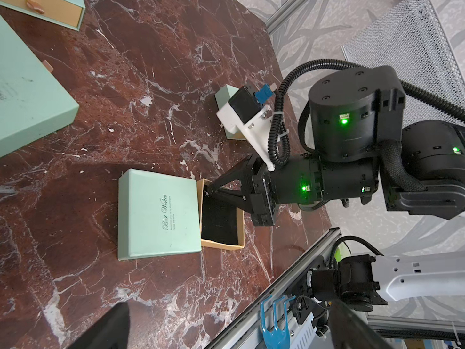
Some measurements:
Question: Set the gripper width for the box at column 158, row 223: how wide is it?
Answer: 9.6 centimeters.

